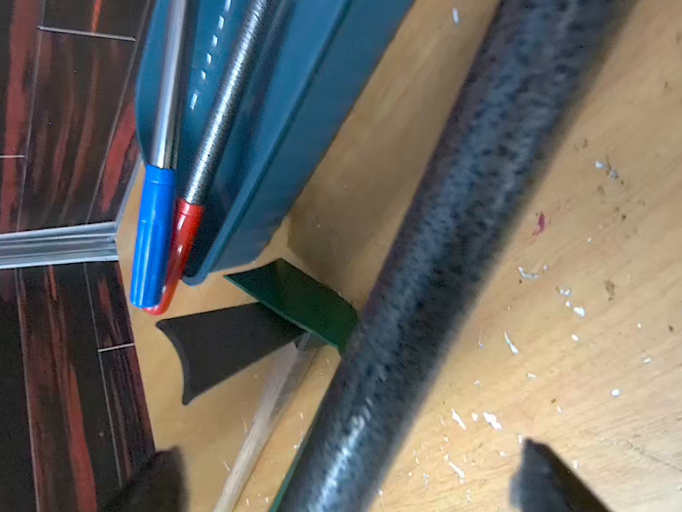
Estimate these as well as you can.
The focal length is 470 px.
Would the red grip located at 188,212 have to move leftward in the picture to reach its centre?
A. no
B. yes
A.
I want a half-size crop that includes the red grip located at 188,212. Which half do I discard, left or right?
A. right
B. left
A.
